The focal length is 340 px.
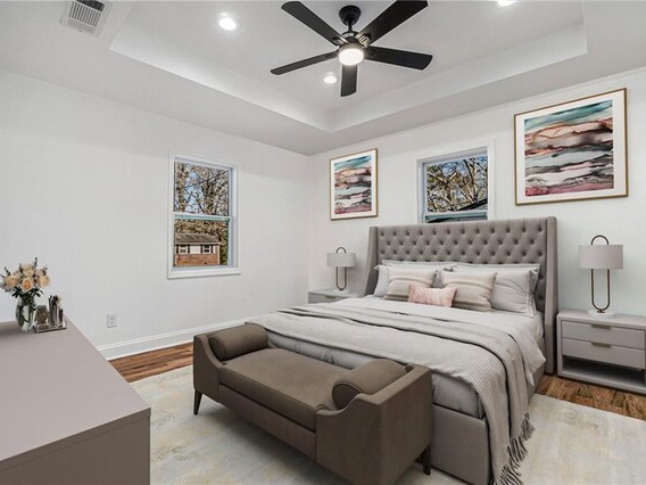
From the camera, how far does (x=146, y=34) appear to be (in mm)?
2936

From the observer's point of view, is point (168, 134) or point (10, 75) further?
point (168, 134)

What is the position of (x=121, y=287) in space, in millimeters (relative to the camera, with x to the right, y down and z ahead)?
(-2141, 477, 3697)

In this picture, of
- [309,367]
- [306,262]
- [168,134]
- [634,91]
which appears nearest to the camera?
[309,367]

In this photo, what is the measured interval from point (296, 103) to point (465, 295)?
2.97 m

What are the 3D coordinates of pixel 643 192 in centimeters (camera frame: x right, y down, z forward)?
(285, -44, 296)

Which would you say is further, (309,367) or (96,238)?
(96,238)

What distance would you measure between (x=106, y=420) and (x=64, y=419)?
0.43 ft

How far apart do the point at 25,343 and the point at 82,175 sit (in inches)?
86.7

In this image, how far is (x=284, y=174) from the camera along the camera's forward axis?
5.42 meters

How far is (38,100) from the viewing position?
126 inches

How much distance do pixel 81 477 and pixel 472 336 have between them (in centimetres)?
195

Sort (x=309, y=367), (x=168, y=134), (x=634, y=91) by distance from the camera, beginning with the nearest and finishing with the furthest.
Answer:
(x=309, y=367), (x=634, y=91), (x=168, y=134)

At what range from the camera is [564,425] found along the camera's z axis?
219 cm

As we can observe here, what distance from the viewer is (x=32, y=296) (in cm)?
211

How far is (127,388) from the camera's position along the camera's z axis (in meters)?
1.21

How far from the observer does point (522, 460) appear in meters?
1.85

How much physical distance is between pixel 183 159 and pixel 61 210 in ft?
4.68

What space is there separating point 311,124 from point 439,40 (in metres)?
1.83

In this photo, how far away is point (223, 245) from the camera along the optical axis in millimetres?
4771

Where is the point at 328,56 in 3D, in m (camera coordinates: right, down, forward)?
(0.04, -1.41, 2.59)

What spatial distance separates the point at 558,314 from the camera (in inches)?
118

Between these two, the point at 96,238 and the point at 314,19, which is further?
the point at 96,238
